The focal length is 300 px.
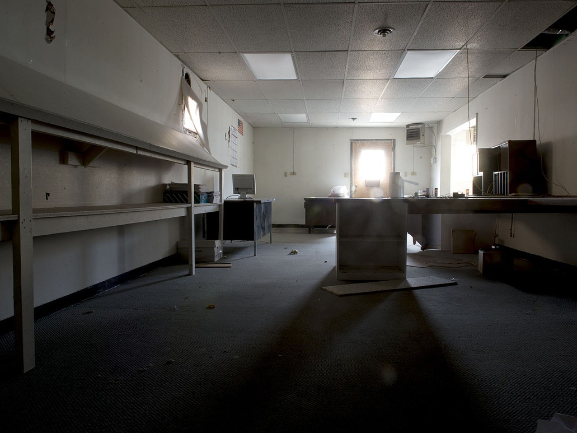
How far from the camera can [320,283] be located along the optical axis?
8.95 feet

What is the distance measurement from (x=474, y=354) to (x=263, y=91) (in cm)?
462

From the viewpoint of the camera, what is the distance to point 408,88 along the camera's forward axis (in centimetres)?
459

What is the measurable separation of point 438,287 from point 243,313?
1.70 meters

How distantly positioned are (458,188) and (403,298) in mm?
5128

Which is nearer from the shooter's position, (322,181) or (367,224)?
(367,224)

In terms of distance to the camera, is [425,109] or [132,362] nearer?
[132,362]

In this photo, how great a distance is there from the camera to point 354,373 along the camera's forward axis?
128cm

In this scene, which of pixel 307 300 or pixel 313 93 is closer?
pixel 307 300

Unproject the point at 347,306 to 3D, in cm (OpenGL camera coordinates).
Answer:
(42, -64, -212)

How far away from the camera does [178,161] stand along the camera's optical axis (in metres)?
2.91

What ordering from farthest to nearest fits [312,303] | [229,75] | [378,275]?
[229,75]
[378,275]
[312,303]

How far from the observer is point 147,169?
310cm

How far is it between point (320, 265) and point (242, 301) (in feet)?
4.74

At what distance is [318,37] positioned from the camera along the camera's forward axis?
3.20 m

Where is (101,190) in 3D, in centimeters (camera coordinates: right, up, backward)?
(-148, 20, -247)

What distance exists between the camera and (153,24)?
2.99m

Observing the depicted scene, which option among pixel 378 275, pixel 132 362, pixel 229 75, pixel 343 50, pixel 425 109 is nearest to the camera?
pixel 132 362

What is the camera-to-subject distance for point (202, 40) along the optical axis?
3.29 meters

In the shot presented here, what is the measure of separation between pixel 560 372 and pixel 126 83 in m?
3.55

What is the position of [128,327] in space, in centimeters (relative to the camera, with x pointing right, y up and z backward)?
(-94, -66, -183)

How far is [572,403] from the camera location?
106 centimetres

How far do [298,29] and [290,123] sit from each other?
13.3 feet
